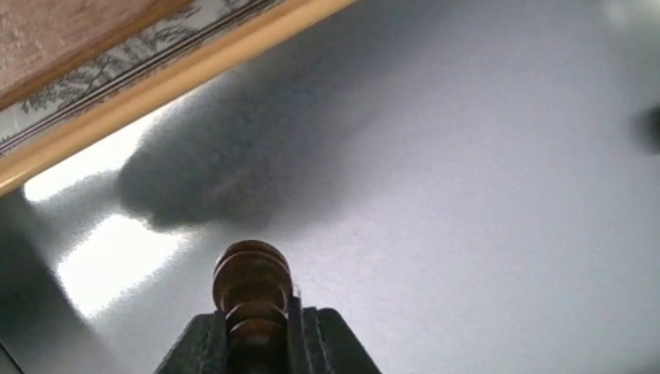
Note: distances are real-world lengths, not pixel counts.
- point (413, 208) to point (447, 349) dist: 3.9 cm
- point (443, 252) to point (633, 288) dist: 4.9 cm
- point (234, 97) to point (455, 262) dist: 6.5 cm
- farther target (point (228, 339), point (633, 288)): Point (633, 288)
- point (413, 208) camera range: 13.5 cm
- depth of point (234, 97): 12.0 cm
